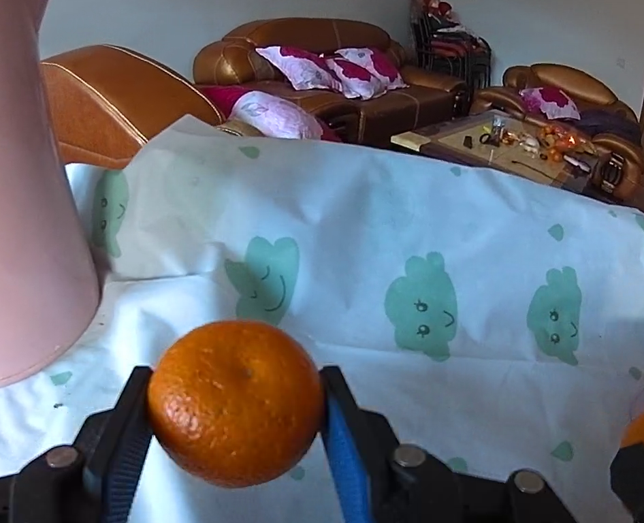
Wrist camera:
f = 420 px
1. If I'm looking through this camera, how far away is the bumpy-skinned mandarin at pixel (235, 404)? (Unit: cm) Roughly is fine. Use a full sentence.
The bumpy-skinned mandarin at pixel (235, 404) lies at roughly 9 cm from the camera.
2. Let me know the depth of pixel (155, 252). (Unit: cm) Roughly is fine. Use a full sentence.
The distance between the camera and pixel (155, 252) comes out to 22 cm.
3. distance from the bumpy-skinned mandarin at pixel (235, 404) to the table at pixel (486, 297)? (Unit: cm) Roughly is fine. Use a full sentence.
Between the bumpy-skinned mandarin at pixel (235, 404) and the table at pixel (486, 297), the distance is 19 cm.
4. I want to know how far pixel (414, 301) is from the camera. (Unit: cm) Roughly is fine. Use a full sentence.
The range from the camera to pixel (414, 301) is 24 cm.
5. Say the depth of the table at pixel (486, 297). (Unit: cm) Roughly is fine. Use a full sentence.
The table at pixel (486, 297) sits 24 cm from the camera.
